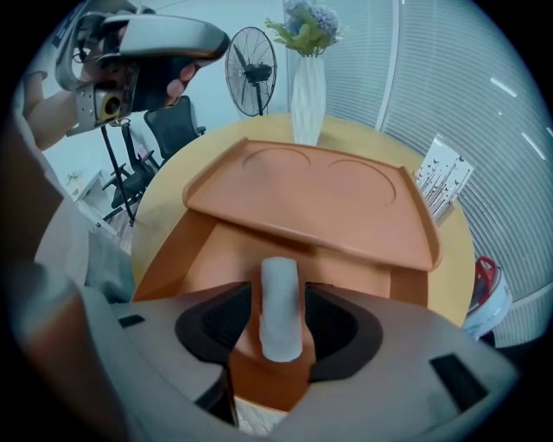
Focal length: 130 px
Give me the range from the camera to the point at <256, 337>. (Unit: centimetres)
9.8 centimetres
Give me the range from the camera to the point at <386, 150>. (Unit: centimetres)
33.9 centimetres
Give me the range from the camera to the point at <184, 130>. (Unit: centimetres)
102.1 centimetres
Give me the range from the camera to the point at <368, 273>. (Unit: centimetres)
12.4 centimetres
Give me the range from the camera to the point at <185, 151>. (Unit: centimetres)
39.3 centimetres
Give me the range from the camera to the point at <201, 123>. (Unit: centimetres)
121.5 centimetres
